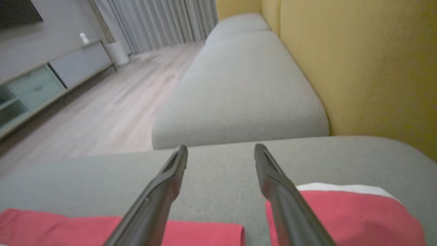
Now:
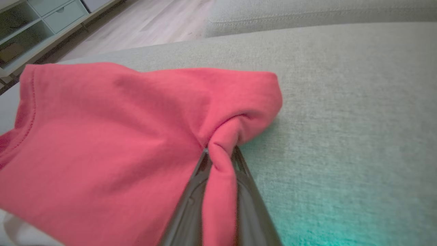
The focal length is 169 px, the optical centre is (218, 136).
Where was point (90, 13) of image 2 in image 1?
[66, 89]
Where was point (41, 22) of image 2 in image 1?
[18, 100]
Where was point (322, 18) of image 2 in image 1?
[223, 130]
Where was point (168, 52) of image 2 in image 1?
[111, 177]
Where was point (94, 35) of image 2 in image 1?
[69, 107]
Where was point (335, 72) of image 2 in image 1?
[185, 207]
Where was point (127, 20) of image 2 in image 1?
[103, 93]
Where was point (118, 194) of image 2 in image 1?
out of view
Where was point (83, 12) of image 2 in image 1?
[60, 88]
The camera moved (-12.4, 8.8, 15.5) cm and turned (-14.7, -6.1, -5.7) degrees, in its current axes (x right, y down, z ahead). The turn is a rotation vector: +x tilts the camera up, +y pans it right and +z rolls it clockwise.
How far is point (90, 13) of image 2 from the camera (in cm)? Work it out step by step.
In image 1: (66, 89)
Lens distortion: too large to triangulate
Estimated depth ≈ 168.2 cm
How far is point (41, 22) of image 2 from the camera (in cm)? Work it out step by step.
In image 1: (18, 100)
Lens distortion: too large to triangulate
Estimated depth ≈ 132.9 cm
